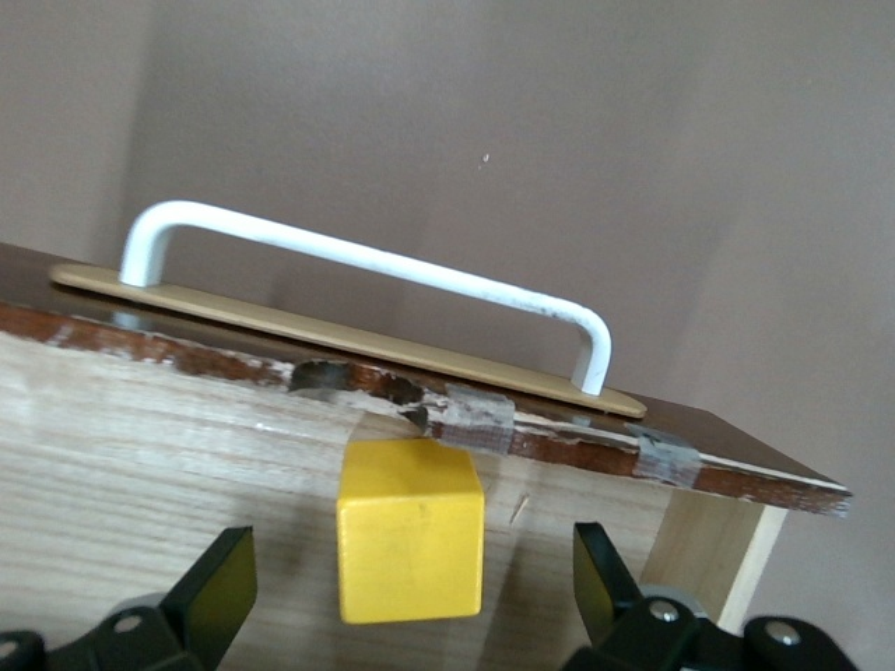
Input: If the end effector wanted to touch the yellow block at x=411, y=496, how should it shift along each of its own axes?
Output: left 0.2 centimeters, up 0.6 centimeters, forward 1.3 centimeters
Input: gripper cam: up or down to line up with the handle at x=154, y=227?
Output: up
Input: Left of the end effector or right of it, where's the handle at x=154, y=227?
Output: left
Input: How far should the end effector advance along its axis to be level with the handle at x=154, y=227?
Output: ~1.4 centimeters
